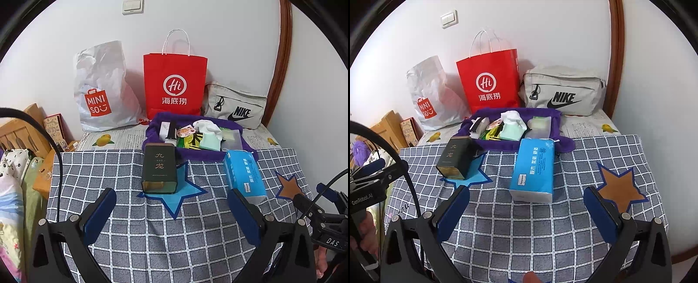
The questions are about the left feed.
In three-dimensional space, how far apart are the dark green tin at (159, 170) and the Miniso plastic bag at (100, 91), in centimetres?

It's about 30.8 cm.

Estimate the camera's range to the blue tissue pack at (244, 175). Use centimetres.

About 30.1 cm.

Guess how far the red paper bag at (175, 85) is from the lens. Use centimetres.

It's roughly 45.2 cm from the lens.

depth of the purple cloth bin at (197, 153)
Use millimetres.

Depth: 388 mm.

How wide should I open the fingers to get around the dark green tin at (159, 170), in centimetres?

Around 7.9 cm, I'd say.

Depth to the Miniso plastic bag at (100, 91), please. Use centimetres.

The camera is 34.9 cm from the Miniso plastic bag at (100, 91).

